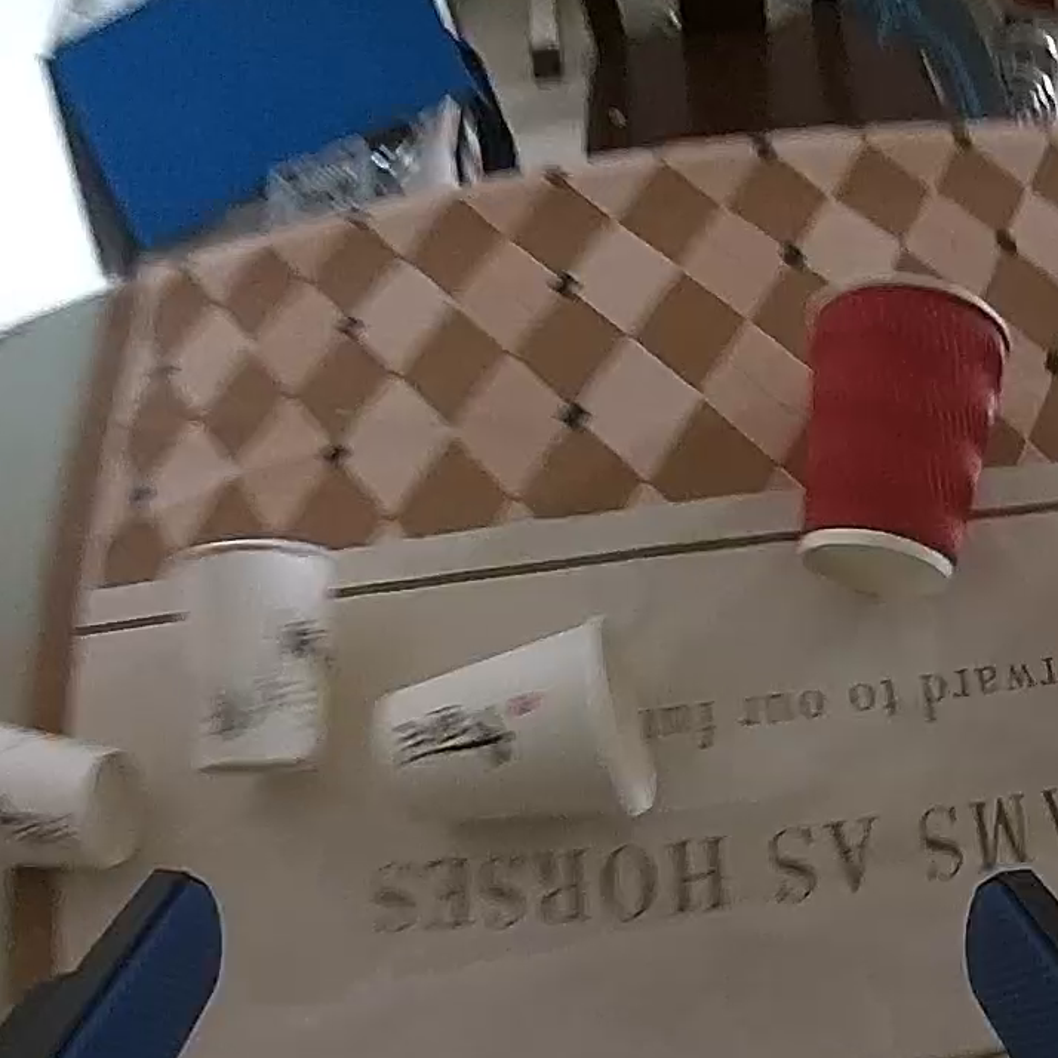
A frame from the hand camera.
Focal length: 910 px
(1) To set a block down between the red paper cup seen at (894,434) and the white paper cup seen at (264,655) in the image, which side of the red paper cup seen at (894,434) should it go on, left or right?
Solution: left
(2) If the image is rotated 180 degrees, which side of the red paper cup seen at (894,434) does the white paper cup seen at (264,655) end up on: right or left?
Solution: right
